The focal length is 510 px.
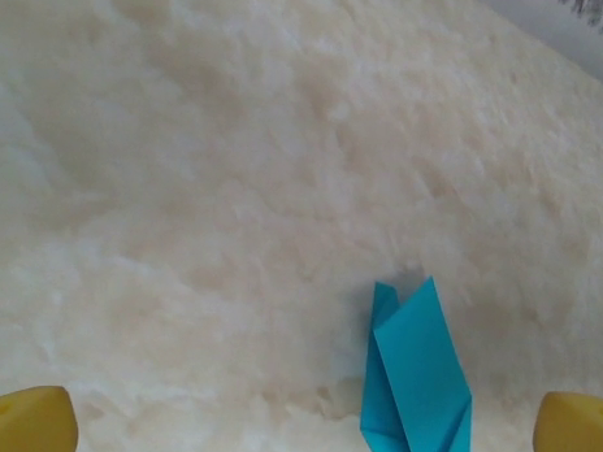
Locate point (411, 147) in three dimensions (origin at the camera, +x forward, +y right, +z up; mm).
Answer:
(421, 90, 65)

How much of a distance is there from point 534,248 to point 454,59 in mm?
197

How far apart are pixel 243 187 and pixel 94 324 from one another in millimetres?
120

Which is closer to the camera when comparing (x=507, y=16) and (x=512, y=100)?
(x=512, y=100)

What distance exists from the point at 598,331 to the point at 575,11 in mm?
374

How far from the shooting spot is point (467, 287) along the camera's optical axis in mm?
407

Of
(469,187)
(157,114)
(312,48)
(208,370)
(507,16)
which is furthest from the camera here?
(507,16)

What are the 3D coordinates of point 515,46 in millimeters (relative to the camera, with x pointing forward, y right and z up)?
(572, 240, 202)

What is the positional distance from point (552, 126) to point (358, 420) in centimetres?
41.6

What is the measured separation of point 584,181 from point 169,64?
1.545ft

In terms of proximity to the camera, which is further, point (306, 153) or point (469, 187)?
point (469, 187)

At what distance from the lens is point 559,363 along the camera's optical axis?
0.445 metres

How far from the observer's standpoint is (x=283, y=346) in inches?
11.96

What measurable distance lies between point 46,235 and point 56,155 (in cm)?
4.4

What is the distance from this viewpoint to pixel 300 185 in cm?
34.7

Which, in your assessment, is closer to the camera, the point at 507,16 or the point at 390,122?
the point at 390,122

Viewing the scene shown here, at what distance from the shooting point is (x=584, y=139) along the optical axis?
596 millimetres

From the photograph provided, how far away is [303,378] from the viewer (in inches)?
11.97

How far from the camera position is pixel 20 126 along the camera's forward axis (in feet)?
0.850

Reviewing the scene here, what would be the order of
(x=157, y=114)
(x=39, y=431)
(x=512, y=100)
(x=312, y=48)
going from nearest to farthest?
(x=39, y=431)
(x=157, y=114)
(x=312, y=48)
(x=512, y=100)

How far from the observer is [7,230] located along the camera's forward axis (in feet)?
0.793

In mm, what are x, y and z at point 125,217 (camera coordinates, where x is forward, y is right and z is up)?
(275, -95, 5)

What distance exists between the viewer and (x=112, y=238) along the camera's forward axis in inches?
10.53
